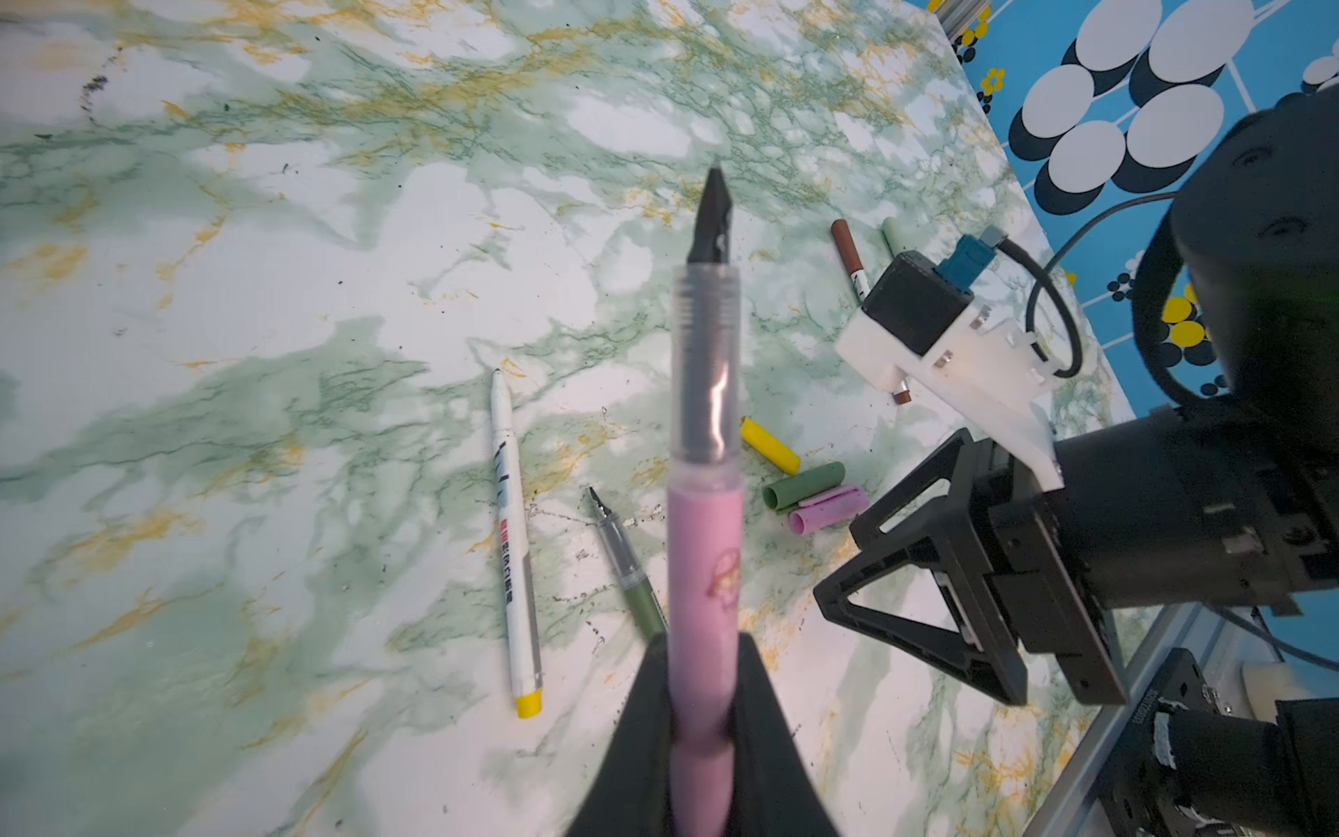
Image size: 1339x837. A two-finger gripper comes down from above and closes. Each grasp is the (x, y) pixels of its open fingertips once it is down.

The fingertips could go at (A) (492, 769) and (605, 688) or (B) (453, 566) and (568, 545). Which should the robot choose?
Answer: B

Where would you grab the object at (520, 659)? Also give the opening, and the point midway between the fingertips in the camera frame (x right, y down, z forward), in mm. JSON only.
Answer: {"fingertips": [[469, 536], [549, 520]], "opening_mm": 31, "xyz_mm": [-78, 54, 195]}

